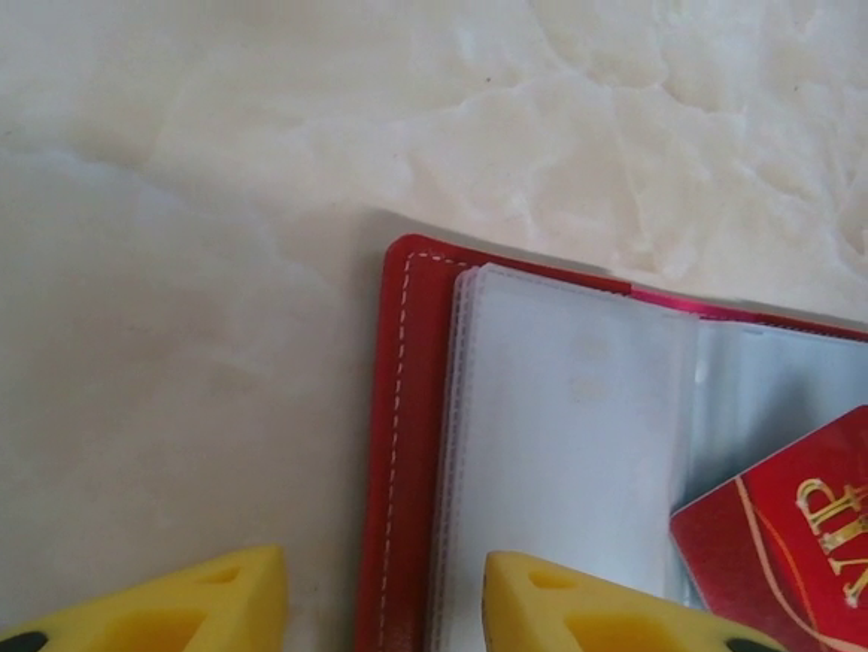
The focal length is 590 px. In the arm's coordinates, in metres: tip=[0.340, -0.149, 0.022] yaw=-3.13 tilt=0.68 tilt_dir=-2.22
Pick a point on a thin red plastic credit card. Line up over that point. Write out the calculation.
Thin red plastic credit card: at (794, 554)
Spot straight below the gripper: (365, 565)
Offset right in the image ≈ 0.091 m
Offset up in the image ≈ -0.004 m
Image right, in the arm's axes = (cos(yaw), sin(yaw)) = (cos(-3.13), sin(-3.13)) = (-1.000, -0.012)
Image up, in the arm's axes = (-sin(yaw), cos(yaw)) = (0.012, -1.000)
Move = offset right × image right + offset up × image up = 0.091 × (-1.000, -0.012) + (-0.004) × (0.012, -1.000) = (-0.091, 0.003) m
New position = tip + move = (0.340, -0.149) + (-0.091, 0.003) = (0.249, -0.146) m
Distance to move = √((-0.091)² + 0.003²) = 0.091 m
Lined up before the move (within 0.02 m)? 0.091 ≥ 0.02, so no
